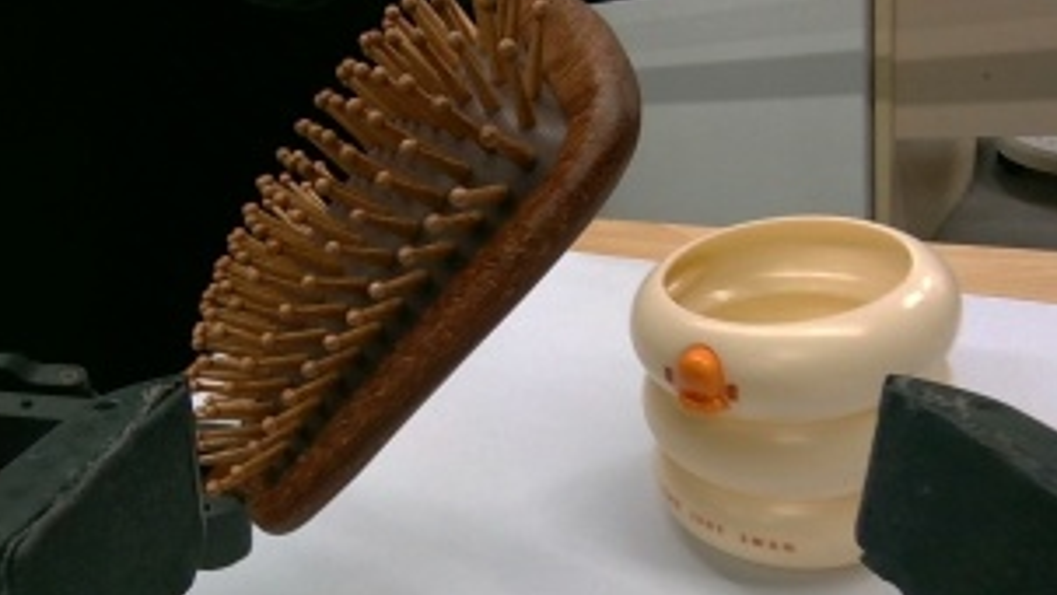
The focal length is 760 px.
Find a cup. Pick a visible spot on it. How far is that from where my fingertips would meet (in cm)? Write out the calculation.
Where the fingertips would meet: at (520, 403), depth ~ 11.2 cm
Cup: at (789, 397), depth ~ 22.5 cm
Forward = object depth - fingertip depth = 22.5 - 11.2 = 11.3 cm
Right of the fingertips ~ 8.9 cm
Down from the fingertips ~ 0.5 cm
Total distance = sqrt(forward**2 + right**2 + down**2) = sqrt(11.3**2 + 8.9**2 + 0.5**2) = 14.4 cm
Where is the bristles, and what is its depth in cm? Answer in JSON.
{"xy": [369, 239], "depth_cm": 16.0}
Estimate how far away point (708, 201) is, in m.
1.60
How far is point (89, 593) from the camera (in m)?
0.07
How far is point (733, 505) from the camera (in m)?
0.26
